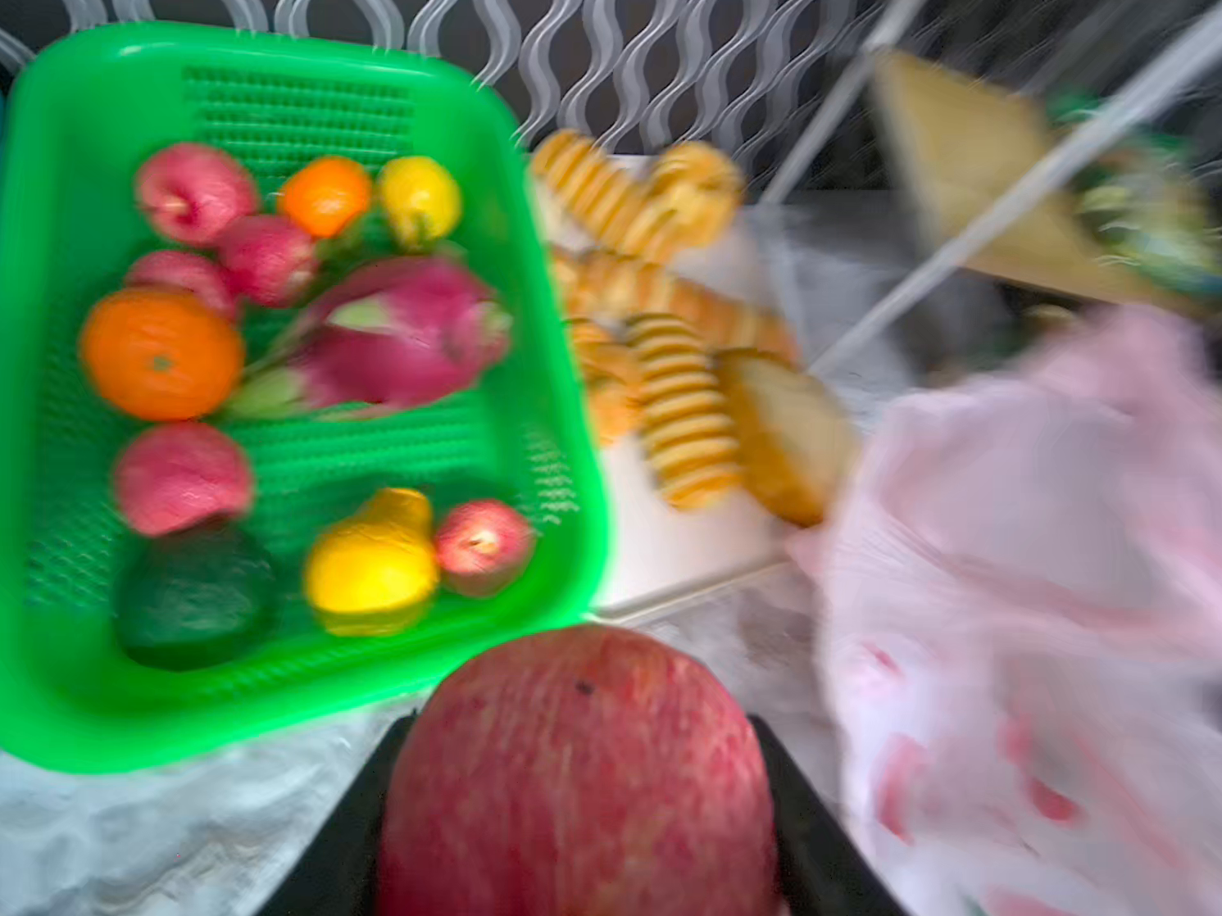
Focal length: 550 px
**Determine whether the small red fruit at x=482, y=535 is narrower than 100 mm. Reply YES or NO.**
YES

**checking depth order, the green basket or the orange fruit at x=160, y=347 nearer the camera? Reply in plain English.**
The orange fruit is nearer.

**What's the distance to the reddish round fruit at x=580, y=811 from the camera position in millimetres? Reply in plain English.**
I'd estimate 62 mm.

